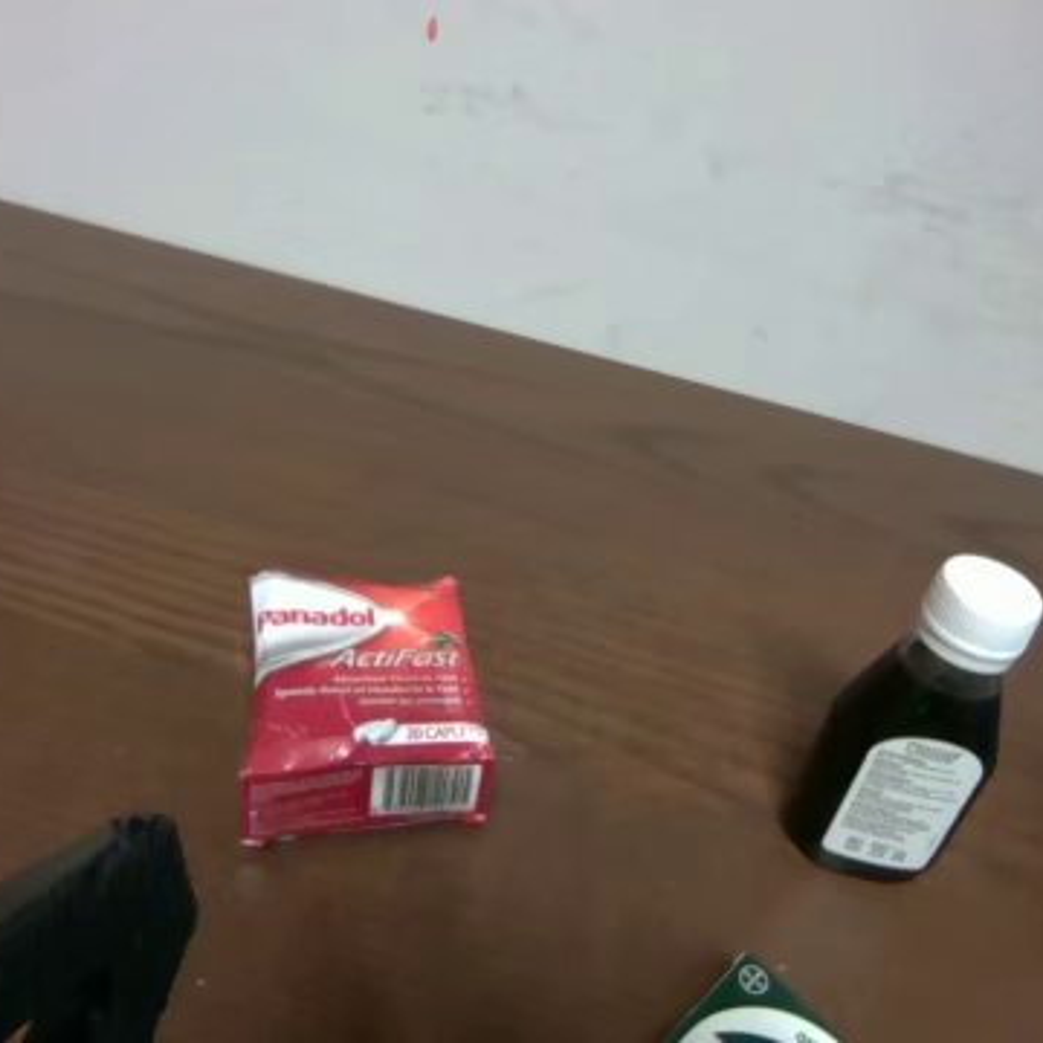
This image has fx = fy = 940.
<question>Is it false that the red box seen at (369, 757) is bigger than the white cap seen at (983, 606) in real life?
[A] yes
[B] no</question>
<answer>B</answer>
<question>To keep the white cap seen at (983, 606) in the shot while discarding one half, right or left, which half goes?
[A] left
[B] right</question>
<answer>A</answer>
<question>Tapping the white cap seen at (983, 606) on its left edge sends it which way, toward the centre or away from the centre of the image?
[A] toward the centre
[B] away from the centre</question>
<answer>B</answer>
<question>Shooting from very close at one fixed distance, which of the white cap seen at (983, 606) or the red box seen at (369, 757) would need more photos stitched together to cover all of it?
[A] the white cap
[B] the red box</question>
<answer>B</answer>
